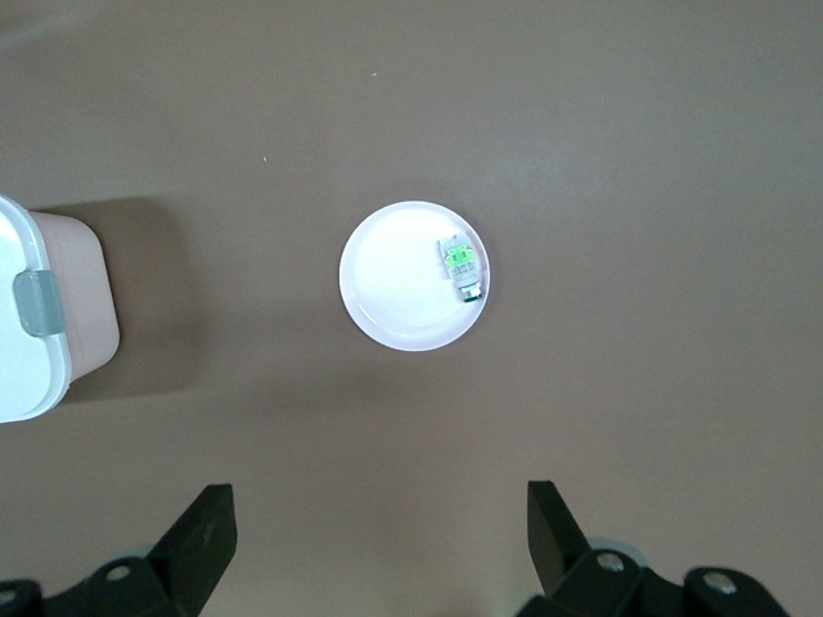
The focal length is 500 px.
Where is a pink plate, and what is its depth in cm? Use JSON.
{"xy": [386, 283], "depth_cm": 62.3}
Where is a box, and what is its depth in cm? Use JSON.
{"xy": [40, 321], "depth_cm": 48.7}
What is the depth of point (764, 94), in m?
0.575
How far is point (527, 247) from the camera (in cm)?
61.4
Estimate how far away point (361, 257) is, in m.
0.618
